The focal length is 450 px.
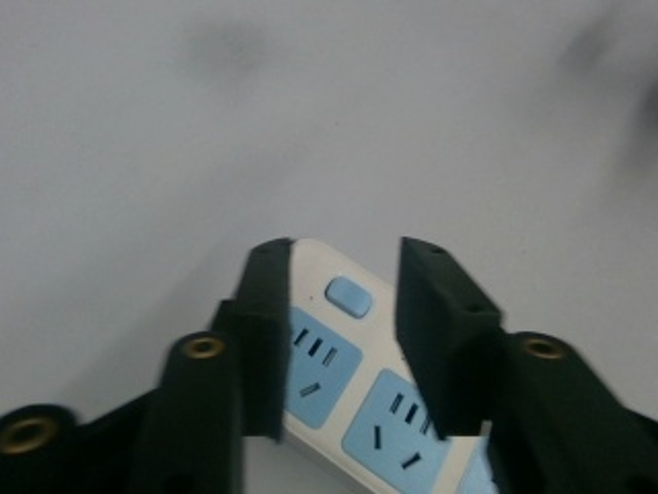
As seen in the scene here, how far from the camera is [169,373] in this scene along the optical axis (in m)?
0.064

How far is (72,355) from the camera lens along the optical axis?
0.178 m

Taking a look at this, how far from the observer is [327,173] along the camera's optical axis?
24.4cm

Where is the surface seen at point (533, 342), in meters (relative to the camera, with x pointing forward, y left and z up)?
(0.076, -0.034, -0.016)

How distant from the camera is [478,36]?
326 millimetres

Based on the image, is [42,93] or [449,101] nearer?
[42,93]

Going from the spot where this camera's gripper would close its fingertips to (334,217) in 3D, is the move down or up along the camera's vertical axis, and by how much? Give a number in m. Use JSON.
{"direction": "up", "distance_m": 0.023}

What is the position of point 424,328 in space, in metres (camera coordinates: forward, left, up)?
(0.090, -0.019, -0.016)

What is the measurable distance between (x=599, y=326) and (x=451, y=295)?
19.1 centimetres

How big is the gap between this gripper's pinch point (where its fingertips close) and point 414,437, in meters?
0.081

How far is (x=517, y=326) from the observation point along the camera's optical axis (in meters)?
0.223

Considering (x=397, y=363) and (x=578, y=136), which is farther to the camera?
(x=578, y=136)

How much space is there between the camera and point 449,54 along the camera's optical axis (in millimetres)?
310

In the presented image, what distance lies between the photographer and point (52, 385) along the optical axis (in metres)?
0.171

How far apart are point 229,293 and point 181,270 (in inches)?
0.97

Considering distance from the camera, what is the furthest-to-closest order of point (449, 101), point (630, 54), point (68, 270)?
point (630, 54)
point (449, 101)
point (68, 270)

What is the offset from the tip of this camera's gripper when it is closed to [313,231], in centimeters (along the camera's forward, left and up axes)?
(11.2, 1.1, 1.5)

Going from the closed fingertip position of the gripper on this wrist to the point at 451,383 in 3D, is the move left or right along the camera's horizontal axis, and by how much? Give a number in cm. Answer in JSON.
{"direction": "right", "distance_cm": 1.8}

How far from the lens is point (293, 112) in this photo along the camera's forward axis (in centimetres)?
26.0

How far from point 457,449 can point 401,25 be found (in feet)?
0.904

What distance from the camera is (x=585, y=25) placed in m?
0.356

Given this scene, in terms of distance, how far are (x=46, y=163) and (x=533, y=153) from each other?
276mm

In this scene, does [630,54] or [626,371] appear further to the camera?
[630,54]

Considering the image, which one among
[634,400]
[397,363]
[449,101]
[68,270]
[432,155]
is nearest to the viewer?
[397,363]

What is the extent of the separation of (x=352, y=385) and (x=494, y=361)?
0.094 m

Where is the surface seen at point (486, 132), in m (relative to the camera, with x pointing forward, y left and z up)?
(0.282, -0.097, 0.071)
